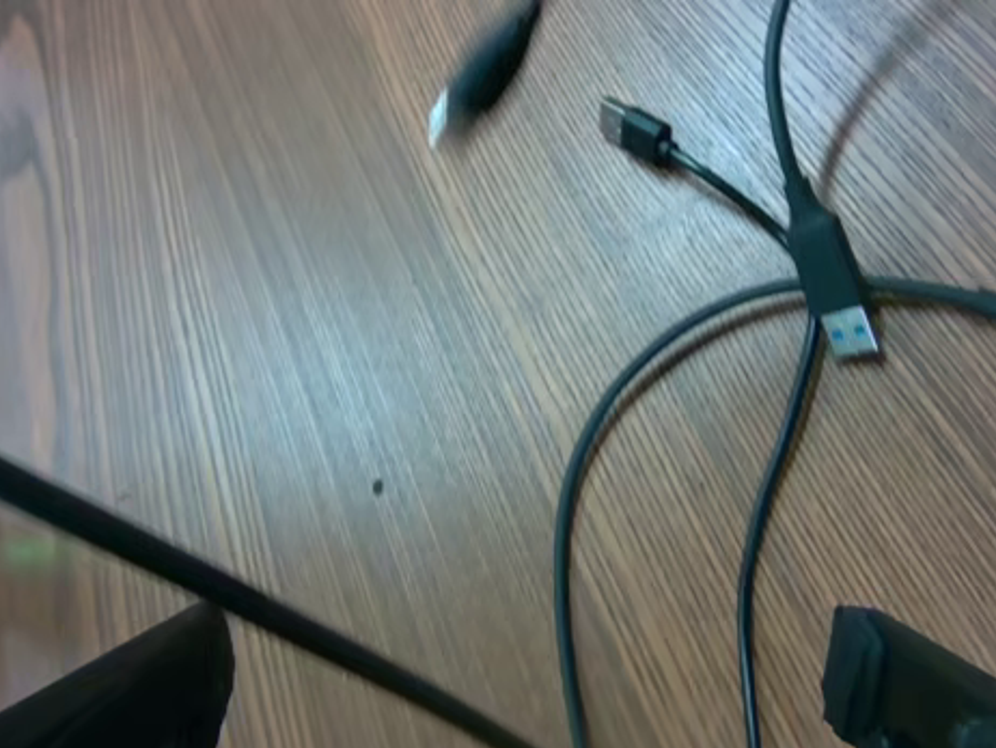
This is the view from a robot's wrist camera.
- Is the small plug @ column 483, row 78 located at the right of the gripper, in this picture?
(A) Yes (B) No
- (B) No
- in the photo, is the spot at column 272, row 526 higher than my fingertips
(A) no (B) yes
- (B) yes
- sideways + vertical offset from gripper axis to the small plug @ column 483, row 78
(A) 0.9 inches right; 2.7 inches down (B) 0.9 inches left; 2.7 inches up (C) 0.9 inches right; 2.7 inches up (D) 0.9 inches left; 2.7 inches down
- (B) 0.9 inches left; 2.7 inches up
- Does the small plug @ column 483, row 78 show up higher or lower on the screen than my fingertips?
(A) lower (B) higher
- (B) higher
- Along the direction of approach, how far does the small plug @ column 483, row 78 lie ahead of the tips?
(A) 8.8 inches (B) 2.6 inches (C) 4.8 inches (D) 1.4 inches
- (A) 8.8 inches
